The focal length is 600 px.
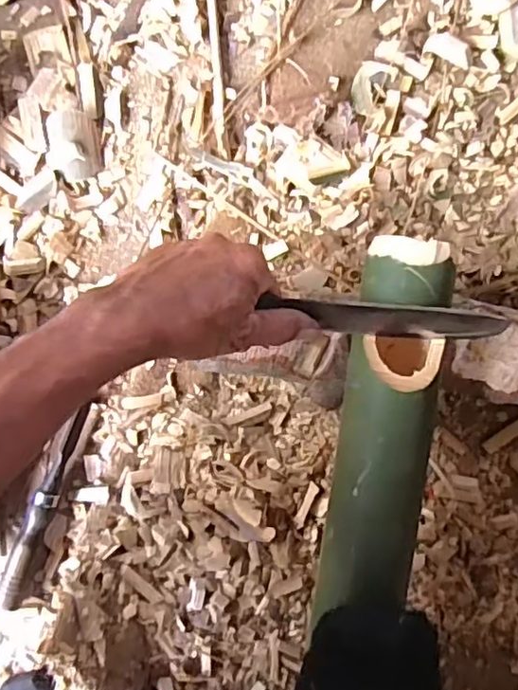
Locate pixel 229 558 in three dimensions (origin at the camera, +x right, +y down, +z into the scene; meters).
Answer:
(-0.026, 0.186, 0.530)

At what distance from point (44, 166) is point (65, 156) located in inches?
0.90

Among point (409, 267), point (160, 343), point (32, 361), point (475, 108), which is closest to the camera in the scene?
point (32, 361)

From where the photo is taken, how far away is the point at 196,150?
0.535 metres

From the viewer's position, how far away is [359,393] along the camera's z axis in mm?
437

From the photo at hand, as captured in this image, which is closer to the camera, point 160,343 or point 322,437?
point 160,343

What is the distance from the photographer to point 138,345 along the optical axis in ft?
1.129

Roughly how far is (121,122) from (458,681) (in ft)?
1.910

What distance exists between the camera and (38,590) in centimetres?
54.4

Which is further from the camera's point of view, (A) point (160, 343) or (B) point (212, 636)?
(B) point (212, 636)

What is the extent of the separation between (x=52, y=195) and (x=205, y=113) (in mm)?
157

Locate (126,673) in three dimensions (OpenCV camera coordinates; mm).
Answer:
(-114, 280, 520)

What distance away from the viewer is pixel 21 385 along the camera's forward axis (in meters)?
0.304

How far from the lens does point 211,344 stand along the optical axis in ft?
1.244

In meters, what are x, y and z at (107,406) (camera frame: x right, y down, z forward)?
(-0.138, 0.055, 0.542)

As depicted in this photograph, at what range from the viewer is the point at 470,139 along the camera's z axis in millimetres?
520

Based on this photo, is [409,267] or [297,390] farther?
[297,390]

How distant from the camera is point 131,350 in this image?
341 mm

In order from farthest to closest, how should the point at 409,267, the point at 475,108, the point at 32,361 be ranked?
the point at 475,108 > the point at 409,267 > the point at 32,361

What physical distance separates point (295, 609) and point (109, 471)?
206mm

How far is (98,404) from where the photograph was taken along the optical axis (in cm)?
54.1

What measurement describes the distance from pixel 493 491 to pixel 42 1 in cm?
60.2

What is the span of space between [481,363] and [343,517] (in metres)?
0.162
